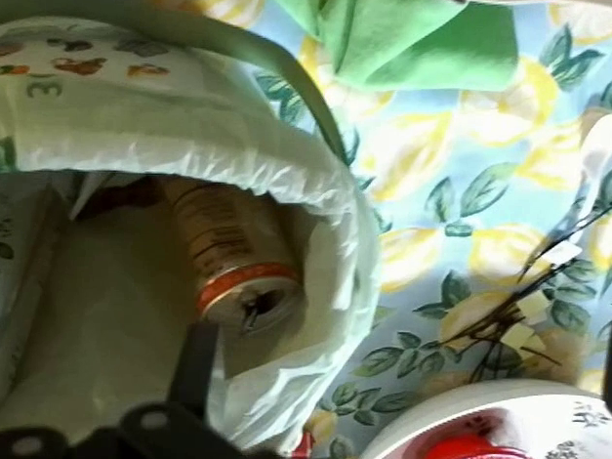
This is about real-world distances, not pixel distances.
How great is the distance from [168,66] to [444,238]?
0.329 metres

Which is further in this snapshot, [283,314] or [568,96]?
[568,96]

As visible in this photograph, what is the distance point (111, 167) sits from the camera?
275 mm

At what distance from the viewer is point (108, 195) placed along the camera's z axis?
46.3 centimetres

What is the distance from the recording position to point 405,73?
1.570 ft

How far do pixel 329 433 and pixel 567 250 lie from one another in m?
0.305

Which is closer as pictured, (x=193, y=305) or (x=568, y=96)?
(x=193, y=305)

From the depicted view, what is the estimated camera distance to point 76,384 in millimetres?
366

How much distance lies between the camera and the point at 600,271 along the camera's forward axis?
0.664 metres

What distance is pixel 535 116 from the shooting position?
1.784 ft

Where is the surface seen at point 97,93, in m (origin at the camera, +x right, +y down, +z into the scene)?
(-0.081, -0.053, 0.278)

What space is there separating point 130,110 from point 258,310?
0.418 feet

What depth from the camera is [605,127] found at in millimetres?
563

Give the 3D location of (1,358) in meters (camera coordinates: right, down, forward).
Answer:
(-0.158, 0.067, 0.365)

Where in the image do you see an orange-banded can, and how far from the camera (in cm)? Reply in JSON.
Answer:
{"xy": [236, 243], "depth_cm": 34.4}

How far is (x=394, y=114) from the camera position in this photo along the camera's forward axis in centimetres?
52.1

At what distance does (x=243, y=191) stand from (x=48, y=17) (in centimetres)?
13.4
